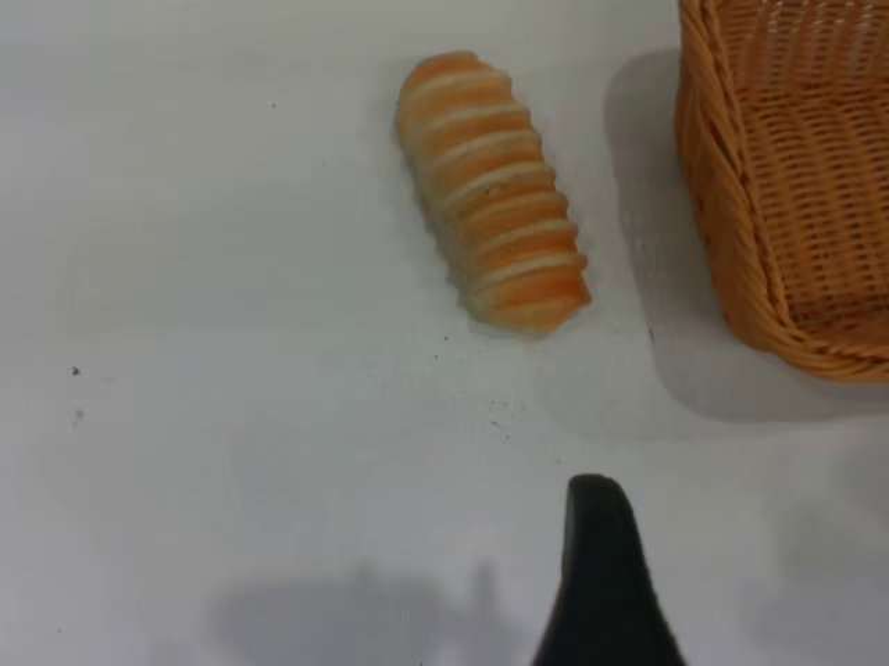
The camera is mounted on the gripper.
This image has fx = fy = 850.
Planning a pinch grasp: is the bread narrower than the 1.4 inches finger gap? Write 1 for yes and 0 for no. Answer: 0
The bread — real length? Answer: 6 inches
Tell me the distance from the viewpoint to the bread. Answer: 15 inches
